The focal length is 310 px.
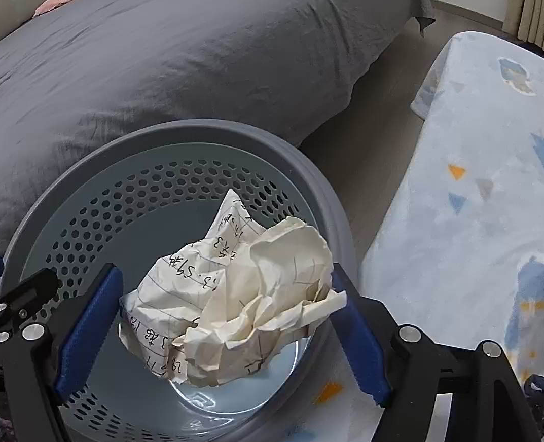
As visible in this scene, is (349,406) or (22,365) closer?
(22,365)

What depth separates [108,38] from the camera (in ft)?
1.33

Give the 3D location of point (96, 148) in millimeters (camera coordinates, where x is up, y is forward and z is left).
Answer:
(77, 291, 188)

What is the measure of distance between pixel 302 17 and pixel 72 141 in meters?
0.41

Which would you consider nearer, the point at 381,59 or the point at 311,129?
the point at 311,129

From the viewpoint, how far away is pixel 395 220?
0.624 ft

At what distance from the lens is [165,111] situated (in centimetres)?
33.4

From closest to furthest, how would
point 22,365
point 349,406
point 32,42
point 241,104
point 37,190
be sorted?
point 22,365, point 349,406, point 37,190, point 241,104, point 32,42

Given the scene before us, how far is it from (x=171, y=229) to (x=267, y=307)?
256 mm

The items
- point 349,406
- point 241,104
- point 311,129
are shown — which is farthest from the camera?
point 311,129

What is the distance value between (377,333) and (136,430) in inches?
7.74

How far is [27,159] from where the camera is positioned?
0.842 feet

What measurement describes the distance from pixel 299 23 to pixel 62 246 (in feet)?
1.56

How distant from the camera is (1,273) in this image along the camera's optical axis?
15.9 centimetres

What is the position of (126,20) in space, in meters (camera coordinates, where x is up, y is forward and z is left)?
(0.384, 0.455, 0.265)

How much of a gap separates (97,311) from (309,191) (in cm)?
13.9

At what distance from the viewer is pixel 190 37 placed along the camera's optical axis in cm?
35.5

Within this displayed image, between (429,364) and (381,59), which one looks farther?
(381,59)

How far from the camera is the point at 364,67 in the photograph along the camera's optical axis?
2.208 feet

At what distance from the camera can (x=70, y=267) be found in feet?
0.83

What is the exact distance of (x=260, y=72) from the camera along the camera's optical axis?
0.42m

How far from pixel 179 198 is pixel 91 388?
0.20m

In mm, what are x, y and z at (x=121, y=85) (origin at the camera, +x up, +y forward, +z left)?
(158, 309, 172)
